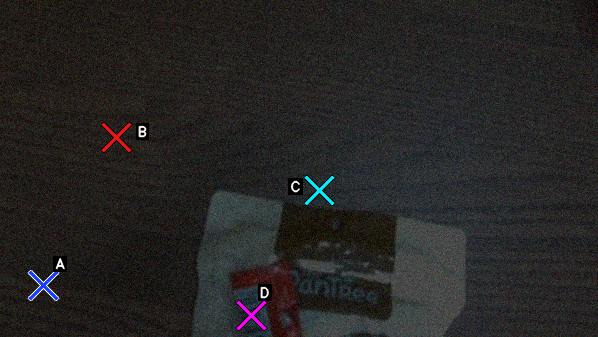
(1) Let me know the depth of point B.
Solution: roughly 370 mm
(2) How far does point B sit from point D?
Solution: roughly 140 mm
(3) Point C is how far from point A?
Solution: roughly 176 mm
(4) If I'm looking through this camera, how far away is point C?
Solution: roughly 371 mm
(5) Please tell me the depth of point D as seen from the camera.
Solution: roughly 325 mm
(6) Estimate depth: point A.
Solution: roughly 353 mm
